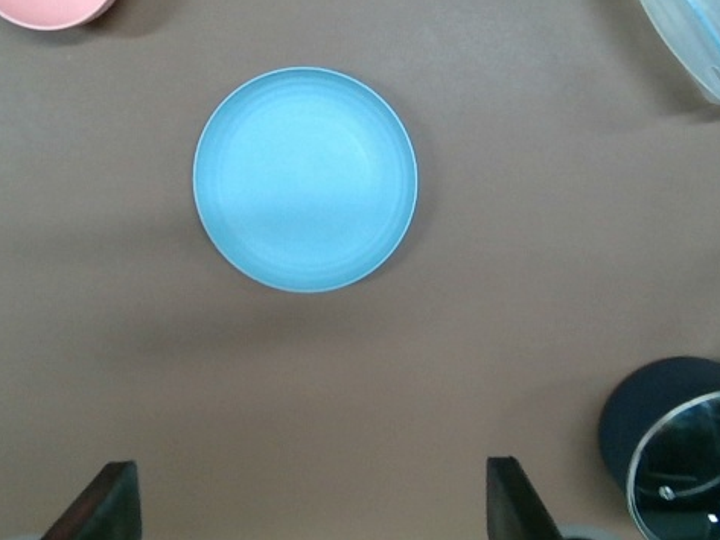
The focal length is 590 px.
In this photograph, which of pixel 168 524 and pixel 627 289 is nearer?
pixel 627 289

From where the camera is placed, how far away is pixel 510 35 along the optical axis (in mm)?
502

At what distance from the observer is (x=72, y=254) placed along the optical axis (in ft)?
1.822

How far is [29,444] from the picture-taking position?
1.974 ft

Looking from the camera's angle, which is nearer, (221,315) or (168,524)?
(221,315)

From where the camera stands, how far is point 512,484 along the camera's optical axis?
0.437ft

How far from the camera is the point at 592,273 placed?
550 millimetres

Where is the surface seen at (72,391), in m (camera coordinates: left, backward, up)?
(0.288, -0.587, -0.122)

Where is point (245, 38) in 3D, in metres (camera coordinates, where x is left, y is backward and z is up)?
(0.100, -0.508, 0.203)

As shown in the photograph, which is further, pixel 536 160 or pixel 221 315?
pixel 221 315

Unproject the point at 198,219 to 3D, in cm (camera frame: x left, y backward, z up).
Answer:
(15.0, -54.5, 4.7)

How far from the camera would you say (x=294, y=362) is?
575 mm

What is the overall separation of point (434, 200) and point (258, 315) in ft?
0.655

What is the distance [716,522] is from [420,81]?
466 millimetres

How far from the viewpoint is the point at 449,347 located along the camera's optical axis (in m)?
0.569

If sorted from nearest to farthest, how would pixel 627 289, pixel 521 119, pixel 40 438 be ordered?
1. pixel 521 119
2. pixel 627 289
3. pixel 40 438

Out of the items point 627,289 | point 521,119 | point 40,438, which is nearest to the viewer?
point 521,119

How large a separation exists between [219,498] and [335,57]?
451 millimetres

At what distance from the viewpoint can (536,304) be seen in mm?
558

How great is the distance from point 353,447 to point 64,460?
0.979 feet

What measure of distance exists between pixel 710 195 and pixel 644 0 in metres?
0.189

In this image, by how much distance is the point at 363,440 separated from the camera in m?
0.593

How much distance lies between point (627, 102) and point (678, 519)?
375mm
